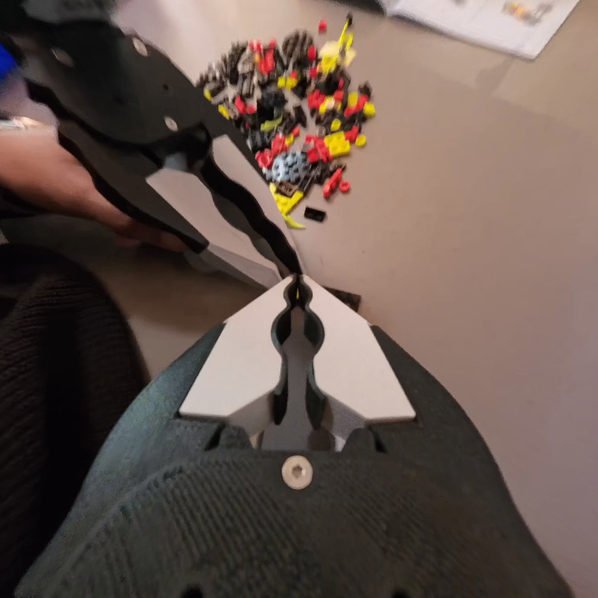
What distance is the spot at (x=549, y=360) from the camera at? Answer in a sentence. The estimated depth of the spot at (x=549, y=360) from the camera is 149 millimetres.
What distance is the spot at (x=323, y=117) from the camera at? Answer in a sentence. The estimated depth of the spot at (x=323, y=117) from the camera is 218 millimetres.
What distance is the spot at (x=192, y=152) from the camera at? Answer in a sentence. The estimated depth of the spot at (x=192, y=152) from the camera is 153 millimetres.
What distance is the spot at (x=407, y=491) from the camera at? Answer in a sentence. The estimated depth of the spot at (x=407, y=491) from the camera is 47 millimetres.
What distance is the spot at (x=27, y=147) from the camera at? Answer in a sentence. The estimated depth of the spot at (x=27, y=147) from the camera is 145 millimetres.
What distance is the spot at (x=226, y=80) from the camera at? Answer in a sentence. The estimated depth of the spot at (x=226, y=80) from the camera is 255 millimetres.
